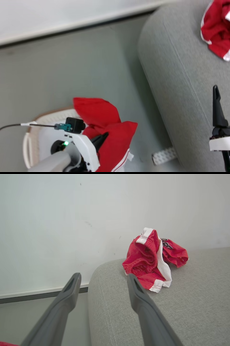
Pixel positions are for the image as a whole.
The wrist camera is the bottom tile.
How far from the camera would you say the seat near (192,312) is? 211 mm
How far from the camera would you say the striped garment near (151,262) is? 300 mm
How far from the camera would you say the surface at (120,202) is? 569 mm
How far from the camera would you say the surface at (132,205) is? 588 mm
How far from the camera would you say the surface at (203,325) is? 189 mm
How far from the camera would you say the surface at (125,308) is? 239 mm
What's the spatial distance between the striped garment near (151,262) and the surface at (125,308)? 133 mm
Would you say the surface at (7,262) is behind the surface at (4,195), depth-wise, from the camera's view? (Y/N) Y
